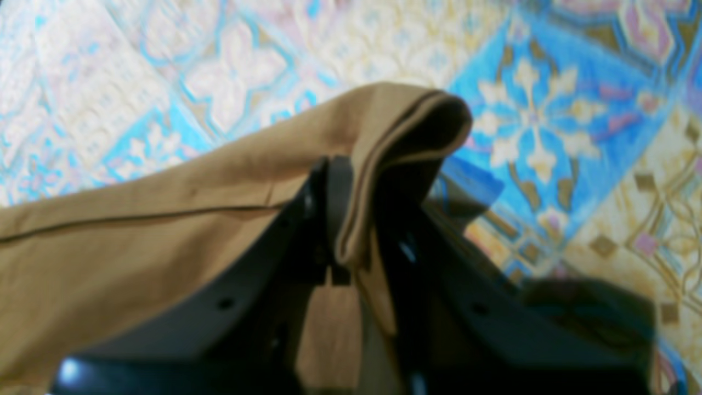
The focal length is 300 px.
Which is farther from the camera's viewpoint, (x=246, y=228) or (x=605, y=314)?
(x=246, y=228)

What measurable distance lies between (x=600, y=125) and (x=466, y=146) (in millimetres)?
58

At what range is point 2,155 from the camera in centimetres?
27.5

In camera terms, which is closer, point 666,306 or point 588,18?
point 666,306

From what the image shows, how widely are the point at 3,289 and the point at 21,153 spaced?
15.0cm

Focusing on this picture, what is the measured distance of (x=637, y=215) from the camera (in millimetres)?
122

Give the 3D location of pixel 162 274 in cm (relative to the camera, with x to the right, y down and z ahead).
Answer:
(-10.4, 4.2, 16.6)

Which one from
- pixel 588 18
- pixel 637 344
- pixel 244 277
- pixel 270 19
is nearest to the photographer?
pixel 244 277

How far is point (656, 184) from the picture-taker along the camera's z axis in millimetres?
123

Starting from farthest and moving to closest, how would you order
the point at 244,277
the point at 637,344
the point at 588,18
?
the point at 588,18 > the point at 637,344 > the point at 244,277

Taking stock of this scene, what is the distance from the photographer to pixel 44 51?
0.308 m

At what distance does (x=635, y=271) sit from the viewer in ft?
0.384

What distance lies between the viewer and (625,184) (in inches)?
4.98

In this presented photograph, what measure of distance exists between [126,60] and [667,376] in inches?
15.33

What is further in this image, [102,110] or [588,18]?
[102,110]

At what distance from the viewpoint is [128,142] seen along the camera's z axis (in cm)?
22.7

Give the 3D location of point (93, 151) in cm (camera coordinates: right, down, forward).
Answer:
(-20.4, -3.7, 23.6)

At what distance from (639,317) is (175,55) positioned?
0.322 m

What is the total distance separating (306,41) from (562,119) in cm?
15.7

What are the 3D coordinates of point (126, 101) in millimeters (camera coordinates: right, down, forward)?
(-182, -79, 243)

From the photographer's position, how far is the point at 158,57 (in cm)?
24.4

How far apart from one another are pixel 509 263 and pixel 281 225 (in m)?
0.103

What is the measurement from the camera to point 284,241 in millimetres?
77
